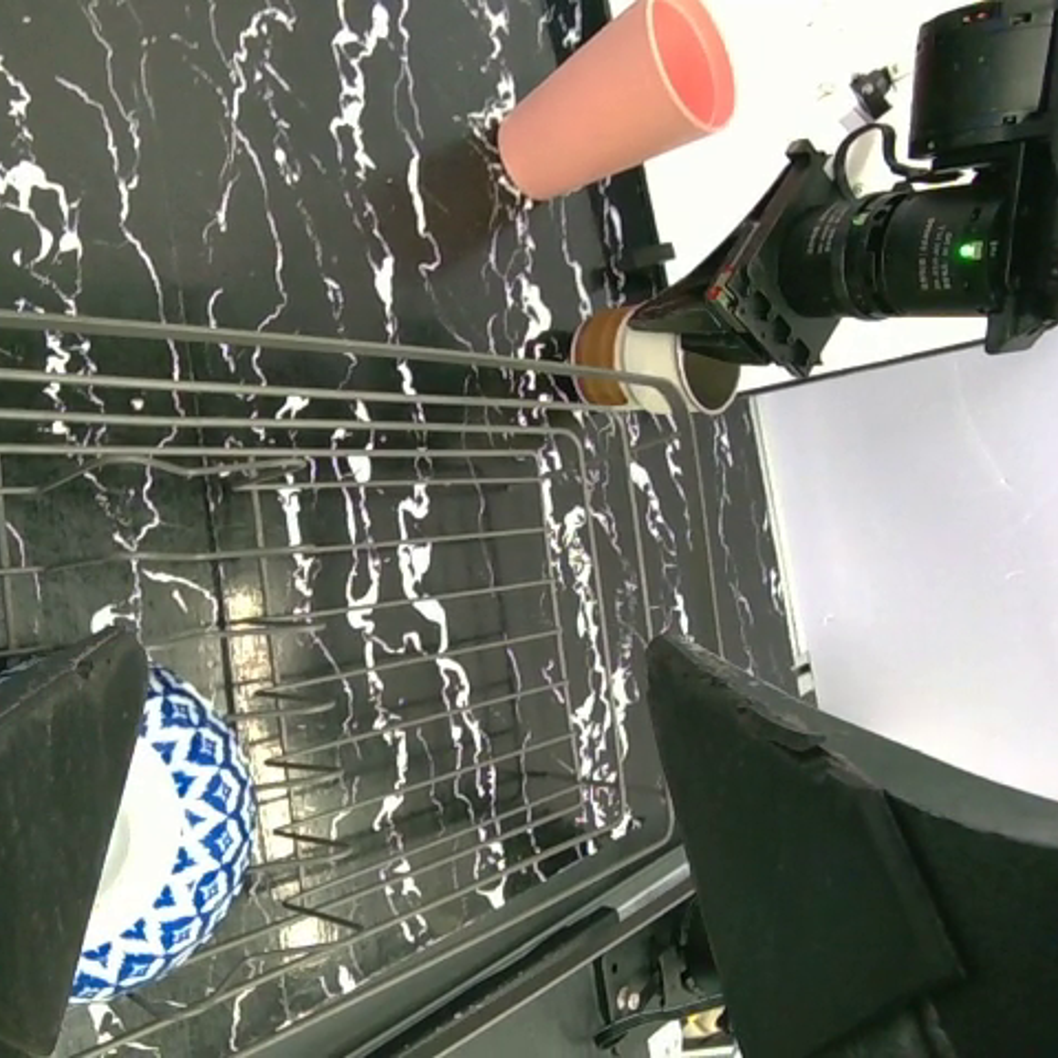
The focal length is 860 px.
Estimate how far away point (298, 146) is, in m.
0.453
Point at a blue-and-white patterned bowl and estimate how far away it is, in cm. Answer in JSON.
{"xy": [179, 847], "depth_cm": 26.0}
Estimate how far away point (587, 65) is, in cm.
49.0
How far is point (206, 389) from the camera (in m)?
0.394
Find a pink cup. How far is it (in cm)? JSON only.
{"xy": [644, 89], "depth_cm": 46.4}
